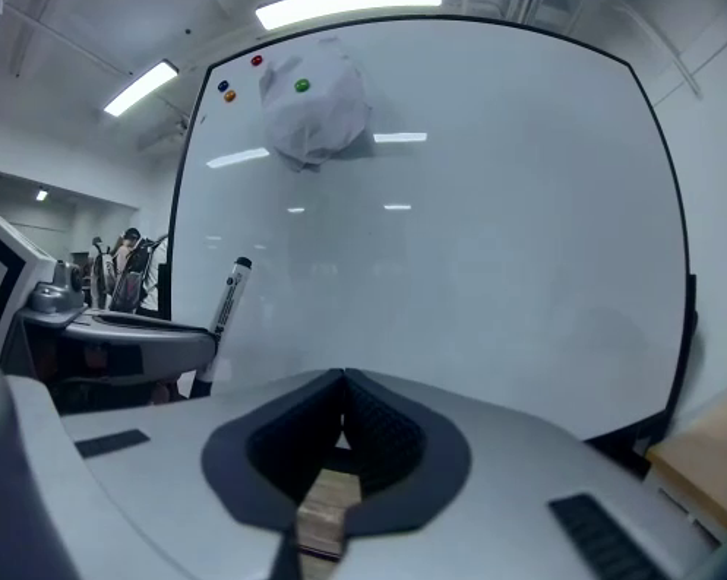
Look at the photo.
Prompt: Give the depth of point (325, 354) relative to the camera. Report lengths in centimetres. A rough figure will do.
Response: About 35 centimetres.

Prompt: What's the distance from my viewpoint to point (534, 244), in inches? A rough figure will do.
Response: That's 12 inches.

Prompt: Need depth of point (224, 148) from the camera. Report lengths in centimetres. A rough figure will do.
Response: Looks like 36 centimetres.

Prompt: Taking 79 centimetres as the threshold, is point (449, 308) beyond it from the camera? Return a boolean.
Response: false

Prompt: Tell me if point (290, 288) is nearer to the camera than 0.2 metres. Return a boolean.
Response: false

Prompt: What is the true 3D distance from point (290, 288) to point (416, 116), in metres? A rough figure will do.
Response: It's about 0.36 metres.

